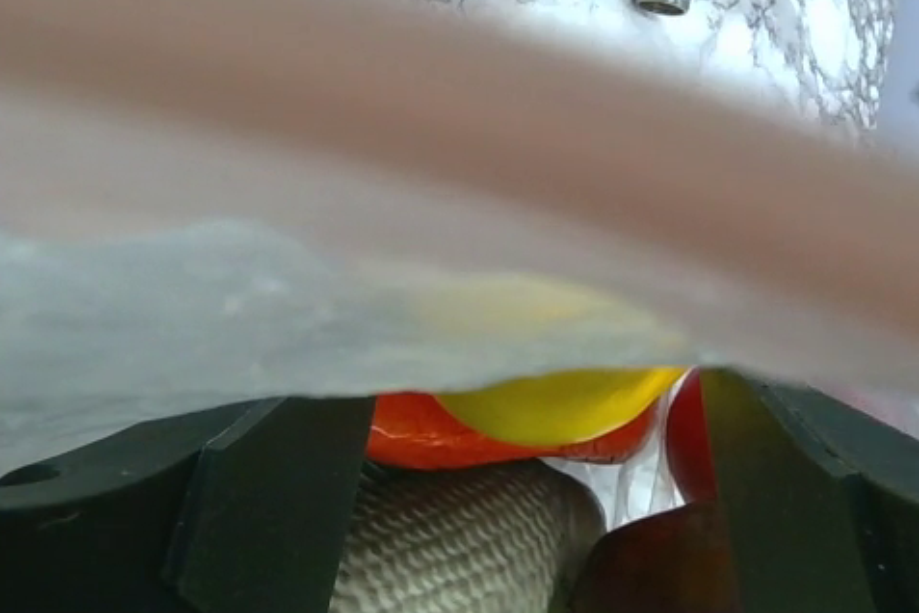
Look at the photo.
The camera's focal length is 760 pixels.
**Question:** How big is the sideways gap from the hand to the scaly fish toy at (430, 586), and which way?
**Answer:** 22mm left

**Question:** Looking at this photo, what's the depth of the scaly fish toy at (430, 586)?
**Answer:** 159mm

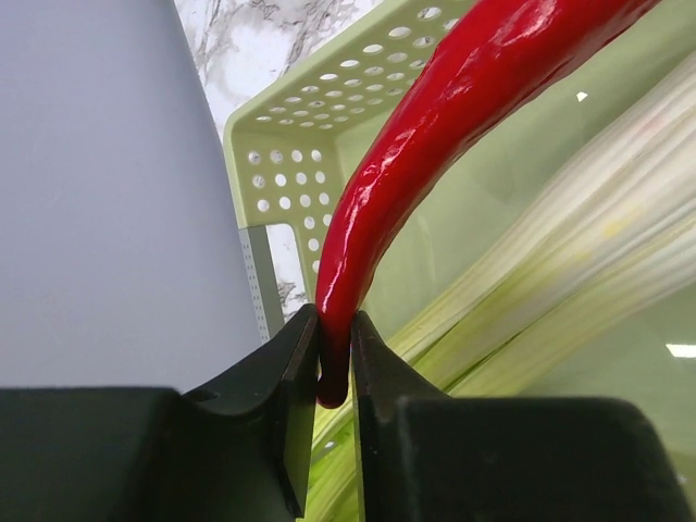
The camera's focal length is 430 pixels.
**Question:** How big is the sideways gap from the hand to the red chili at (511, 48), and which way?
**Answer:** 38mm right

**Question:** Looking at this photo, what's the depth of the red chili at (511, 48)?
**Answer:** 83mm

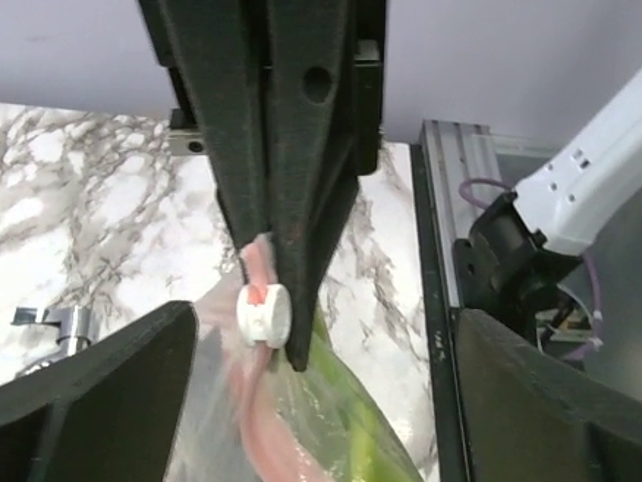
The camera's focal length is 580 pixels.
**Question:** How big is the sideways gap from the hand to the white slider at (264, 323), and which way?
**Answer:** 15mm left

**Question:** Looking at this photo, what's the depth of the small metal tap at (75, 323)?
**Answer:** 498mm

